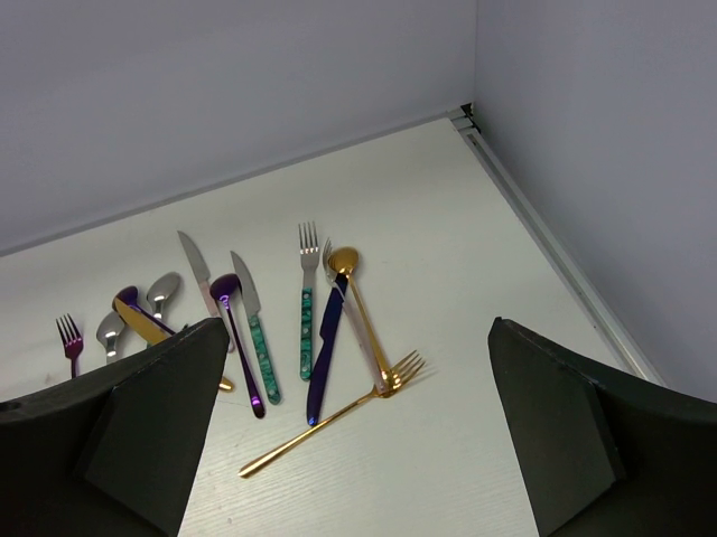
Say the depth of the point at (334, 484). Roughly is fine.
41 centimetres
Camera-wise, the point at (580, 349) or the point at (54, 52), which is closer?
The point at (580, 349)
Distance from camera: which is greater, the point at (410, 367) or the point at (205, 251)?
The point at (205, 251)
The point at (555, 200) from the point at (410, 367), distance? Roughly is fine.
28 centimetres
what is distance of the point at (603, 354) to the camera
Roughly is fine.
43 centimetres
How far does the point at (555, 200) lie from the point of view of this shot? Roughly is fine.
54 centimetres
How distant is the point at (603, 354) from the point at (580, 349)? Roughly is fine.
2 centimetres
Based on this photo, what's the distance between the point at (54, 52) and the point at (334, 484)? Roughly is fine.
58 centimetres
